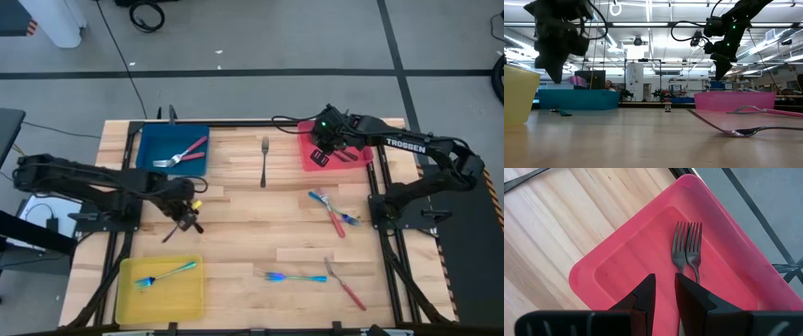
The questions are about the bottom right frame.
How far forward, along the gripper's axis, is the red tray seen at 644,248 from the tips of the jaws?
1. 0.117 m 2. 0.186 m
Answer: 1.
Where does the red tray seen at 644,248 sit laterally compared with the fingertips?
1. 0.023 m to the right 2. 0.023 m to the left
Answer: 2.
